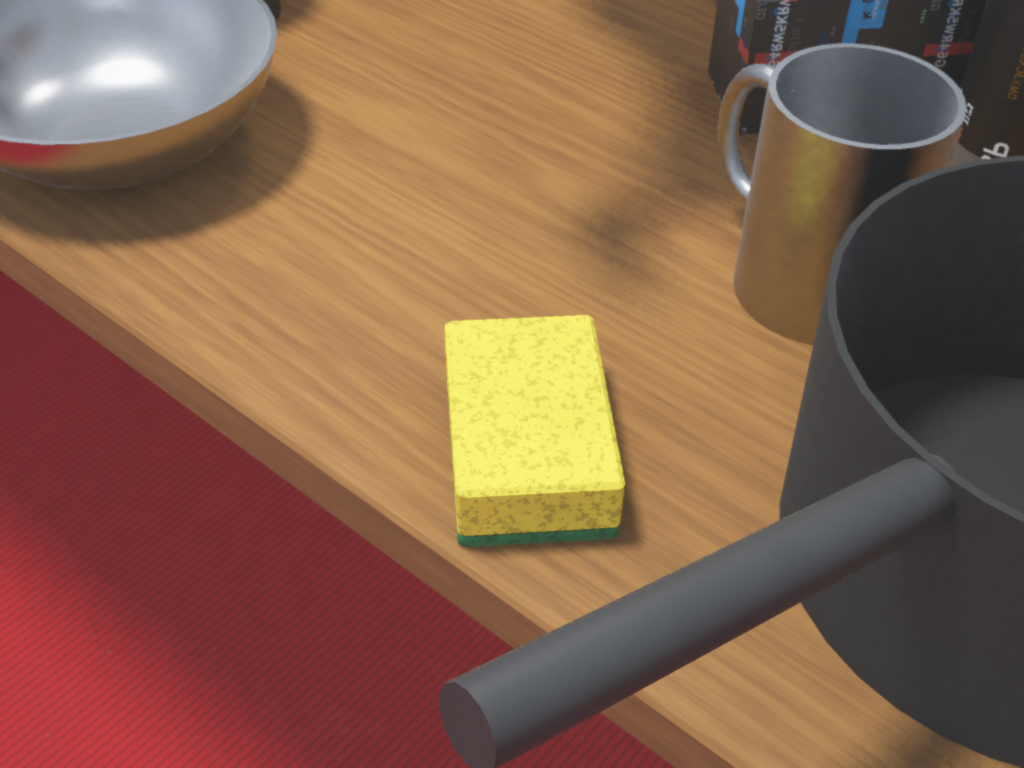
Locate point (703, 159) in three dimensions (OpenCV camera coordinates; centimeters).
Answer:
(10.2, -12.0, 67.6)

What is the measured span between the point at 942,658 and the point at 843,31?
367mm

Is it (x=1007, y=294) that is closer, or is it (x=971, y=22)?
(x=1007, y=294)

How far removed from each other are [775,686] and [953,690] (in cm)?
6.1

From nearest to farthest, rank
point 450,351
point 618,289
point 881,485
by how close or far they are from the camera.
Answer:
point 881,485
point 450,351
point 618,289

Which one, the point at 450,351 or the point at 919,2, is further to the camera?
the point at 919,2

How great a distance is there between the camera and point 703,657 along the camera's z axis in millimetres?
456

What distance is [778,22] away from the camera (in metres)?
0.65

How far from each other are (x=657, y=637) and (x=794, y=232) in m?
0.28

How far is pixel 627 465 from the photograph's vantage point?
0.52 metres

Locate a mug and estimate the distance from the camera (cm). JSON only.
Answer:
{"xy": [823, 168], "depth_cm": 51.2}

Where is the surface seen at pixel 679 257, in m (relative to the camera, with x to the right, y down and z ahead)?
(0.082, -0.062, 0.617)

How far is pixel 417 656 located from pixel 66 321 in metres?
0.64

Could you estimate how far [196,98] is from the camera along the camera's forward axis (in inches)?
27.53

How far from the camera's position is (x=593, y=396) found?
1.650 feet

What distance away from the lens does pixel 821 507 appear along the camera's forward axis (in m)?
0.35

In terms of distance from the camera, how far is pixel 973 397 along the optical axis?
0.55 meters

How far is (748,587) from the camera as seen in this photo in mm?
321
